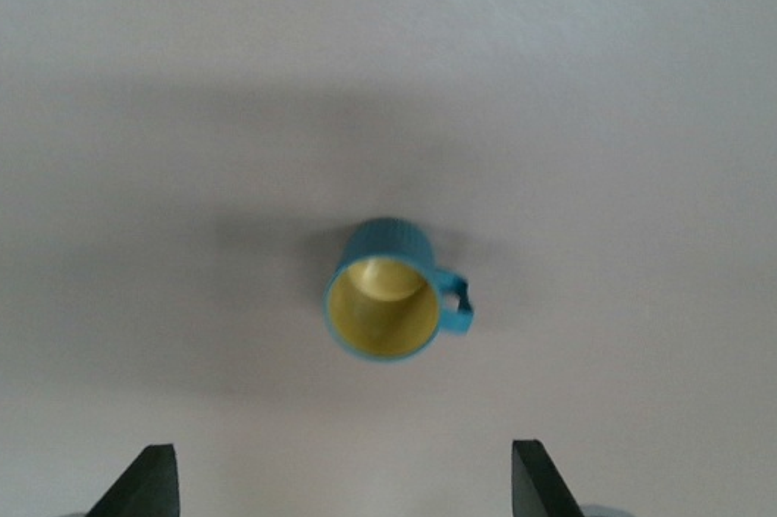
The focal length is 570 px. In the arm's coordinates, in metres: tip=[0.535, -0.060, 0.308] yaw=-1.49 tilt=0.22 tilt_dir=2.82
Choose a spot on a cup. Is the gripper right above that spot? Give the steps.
Cup: at (387, 291)
Where the gripper would land: (399, 196)
Error right in the picture ≈ -0.011 m
Error up in the picture ≈ -0.082 m
Picture right, in the arm's axes = (cos(yaw), sin(yaw)) = (cos(-1.49), sin(-1.49)) = (0.081, -0.997)
Picture up, in the arm's axes = (-sin(yaw), cos(yaw)) = (0.997, 0.081)
Move = error right × picture right + error up × picture up = -0.011 × (0.081, -0.997) + (-0.082) × (0.997, 0.081) = (-0.083, 0.004) m
Goal = tip + move = (0.535, -0.060) + (-0.083, 0.004) = (0.452, -0.056) m
Distance to move = √((-0.083)² + 0.004²) = 0.083 m
Lined up (within 0.02 m)? 0.083 ≥ 0.02, so no
